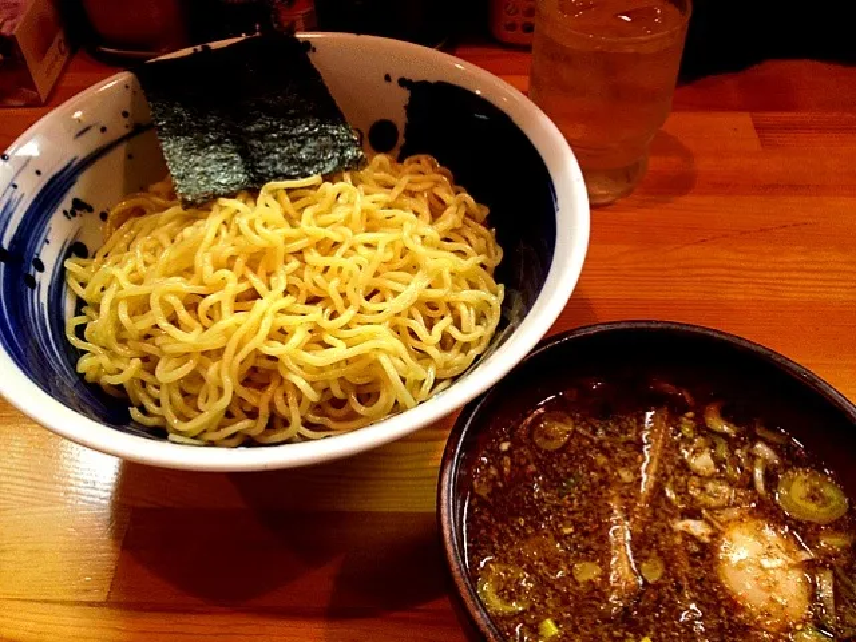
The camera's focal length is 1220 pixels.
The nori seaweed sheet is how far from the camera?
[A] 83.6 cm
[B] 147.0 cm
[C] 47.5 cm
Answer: C
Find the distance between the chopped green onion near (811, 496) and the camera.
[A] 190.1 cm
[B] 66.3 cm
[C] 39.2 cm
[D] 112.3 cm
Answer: C
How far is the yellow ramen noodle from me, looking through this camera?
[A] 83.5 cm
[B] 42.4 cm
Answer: B
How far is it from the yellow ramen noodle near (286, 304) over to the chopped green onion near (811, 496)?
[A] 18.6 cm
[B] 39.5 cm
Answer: A
